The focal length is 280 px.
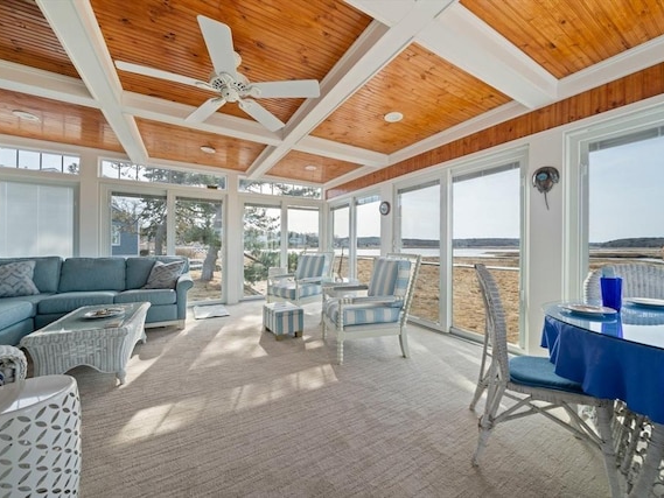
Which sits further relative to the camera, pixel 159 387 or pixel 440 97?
pixel 440 97

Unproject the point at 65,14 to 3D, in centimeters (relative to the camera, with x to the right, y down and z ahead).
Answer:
(-154, -136, 157)

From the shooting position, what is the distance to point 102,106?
8.44 ft

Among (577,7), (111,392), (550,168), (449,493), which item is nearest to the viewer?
(449,493)

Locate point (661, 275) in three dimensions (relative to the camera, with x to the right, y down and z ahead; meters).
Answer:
(2.04, 0.17, 1.74)

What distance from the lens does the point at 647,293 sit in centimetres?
177

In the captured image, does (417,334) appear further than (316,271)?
No

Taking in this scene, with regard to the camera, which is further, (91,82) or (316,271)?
(316,271)

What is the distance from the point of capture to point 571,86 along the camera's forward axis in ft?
7.83

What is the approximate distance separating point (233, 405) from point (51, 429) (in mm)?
1047

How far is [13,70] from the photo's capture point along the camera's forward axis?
223cm

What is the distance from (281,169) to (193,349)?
346 centimetres

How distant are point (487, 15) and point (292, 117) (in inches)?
77.0

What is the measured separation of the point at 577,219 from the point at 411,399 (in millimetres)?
2124

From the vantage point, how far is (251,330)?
3.57 meters

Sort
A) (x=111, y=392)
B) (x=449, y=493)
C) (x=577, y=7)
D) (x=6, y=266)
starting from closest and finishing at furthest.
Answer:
(x=449, y=493) < (x=577, y=7) < (x=111, y=392) < (x=6, y=266)

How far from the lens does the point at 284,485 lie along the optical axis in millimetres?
1260

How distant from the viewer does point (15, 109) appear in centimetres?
301

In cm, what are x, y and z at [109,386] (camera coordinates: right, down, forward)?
(-171, 105, 208)

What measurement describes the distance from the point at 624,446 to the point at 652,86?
2.36m

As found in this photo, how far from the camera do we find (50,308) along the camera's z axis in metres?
2.94

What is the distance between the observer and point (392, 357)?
2742mm

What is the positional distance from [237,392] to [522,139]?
3436 mm
